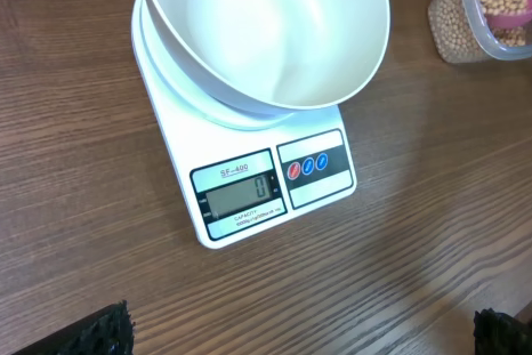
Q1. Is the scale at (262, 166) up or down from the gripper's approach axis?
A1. Down.

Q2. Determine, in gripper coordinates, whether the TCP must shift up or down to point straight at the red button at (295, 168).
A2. Down.

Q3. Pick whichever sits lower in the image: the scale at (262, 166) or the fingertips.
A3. The fingertips.

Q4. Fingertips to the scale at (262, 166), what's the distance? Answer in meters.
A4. 0.208 m.

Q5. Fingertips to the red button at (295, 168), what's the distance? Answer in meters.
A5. 0.220 m.

